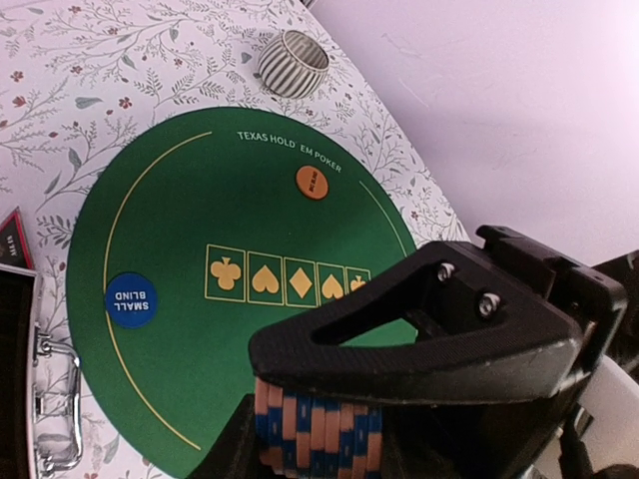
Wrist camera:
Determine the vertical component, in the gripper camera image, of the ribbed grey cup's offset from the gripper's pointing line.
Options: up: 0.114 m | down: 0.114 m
up: 0.114 m
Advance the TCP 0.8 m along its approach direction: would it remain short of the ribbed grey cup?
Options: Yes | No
No
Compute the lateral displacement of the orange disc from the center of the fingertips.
left: 0.008 m
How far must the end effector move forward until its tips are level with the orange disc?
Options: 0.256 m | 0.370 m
0.370 m
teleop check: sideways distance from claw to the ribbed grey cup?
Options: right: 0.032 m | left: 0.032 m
left: 0.032 m
